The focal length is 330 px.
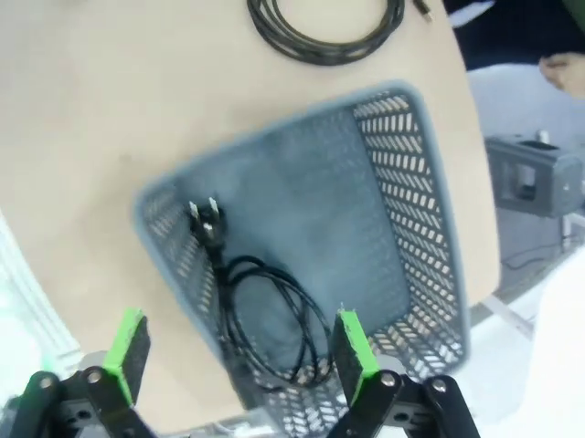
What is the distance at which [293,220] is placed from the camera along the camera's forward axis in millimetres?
359

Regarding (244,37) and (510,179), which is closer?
(244,37)

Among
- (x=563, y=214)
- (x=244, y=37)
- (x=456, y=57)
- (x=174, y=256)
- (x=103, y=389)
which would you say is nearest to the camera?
(x=103, y=389)

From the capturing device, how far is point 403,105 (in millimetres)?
240

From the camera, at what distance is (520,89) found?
50.13 inches

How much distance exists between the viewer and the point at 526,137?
4.388 ft

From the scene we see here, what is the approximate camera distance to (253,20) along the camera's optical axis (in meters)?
0.287

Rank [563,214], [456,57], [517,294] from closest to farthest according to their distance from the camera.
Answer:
[456,57], [563,214], [517,294]

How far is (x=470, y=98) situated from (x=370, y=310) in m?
0.302

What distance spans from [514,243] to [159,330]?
1793 mm

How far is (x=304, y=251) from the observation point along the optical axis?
1.221 ft

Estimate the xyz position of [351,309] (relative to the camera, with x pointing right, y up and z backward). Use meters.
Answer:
(0.074, -0.105, -0.407)

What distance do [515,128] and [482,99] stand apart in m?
0.268

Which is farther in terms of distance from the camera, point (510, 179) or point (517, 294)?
point (517, 294)

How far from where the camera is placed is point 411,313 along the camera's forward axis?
418 mm

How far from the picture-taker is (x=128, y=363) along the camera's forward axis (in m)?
0.096

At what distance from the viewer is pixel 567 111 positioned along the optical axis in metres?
1.366

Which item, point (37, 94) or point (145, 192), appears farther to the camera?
point (37, 94)

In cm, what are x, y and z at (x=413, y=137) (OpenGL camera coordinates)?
(9.7, 7.2, -25.0)

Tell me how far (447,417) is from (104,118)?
0.362 metres

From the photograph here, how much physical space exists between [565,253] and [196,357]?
7.552 feet

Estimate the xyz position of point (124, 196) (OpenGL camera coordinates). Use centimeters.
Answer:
(-17.8, 3.2, -32.2)

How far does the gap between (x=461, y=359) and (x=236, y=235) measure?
0.932 ft
